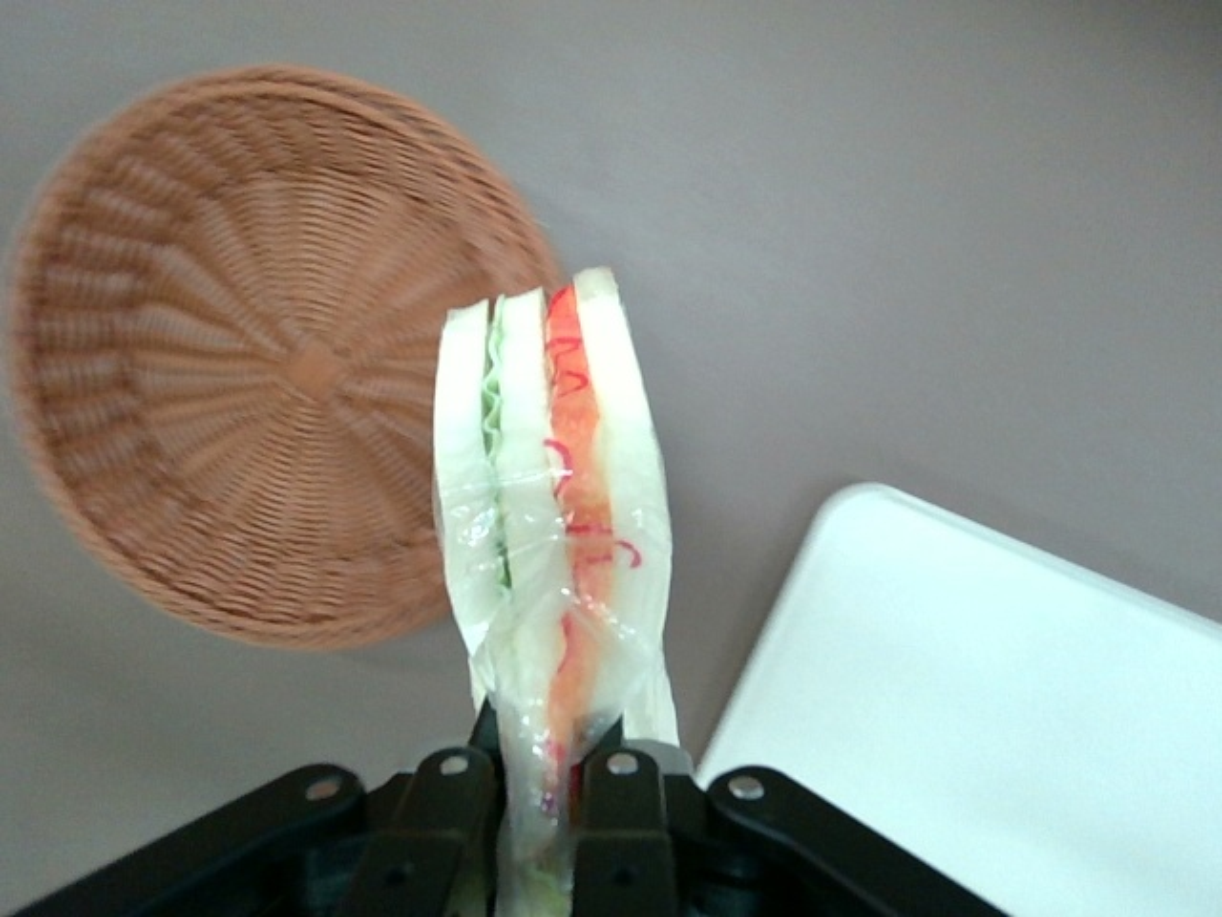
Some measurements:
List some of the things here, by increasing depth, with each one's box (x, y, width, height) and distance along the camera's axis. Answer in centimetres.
brown wicker basket: [10, 67, 548, 581], 40.8 cm
white plastic tray: [697, 485, 525, 432], 45.9 cm

